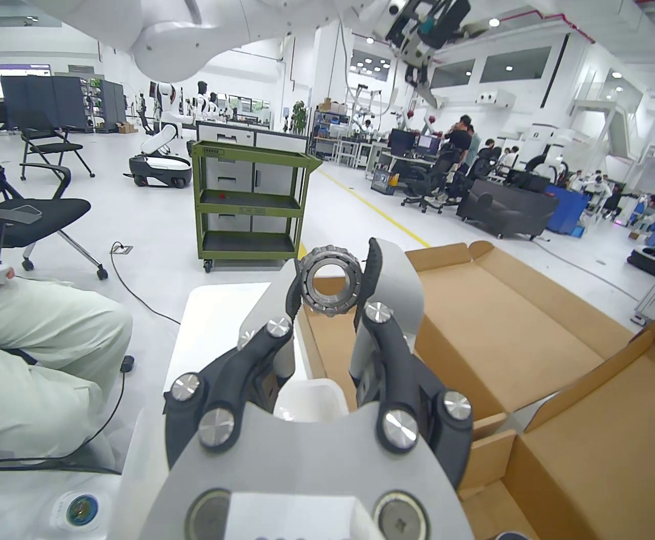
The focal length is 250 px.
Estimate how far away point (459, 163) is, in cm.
363.2
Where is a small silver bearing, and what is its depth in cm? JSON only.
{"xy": [328, 304], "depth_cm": 12.3}
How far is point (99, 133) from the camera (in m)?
4.978
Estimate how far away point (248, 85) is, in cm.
579.2
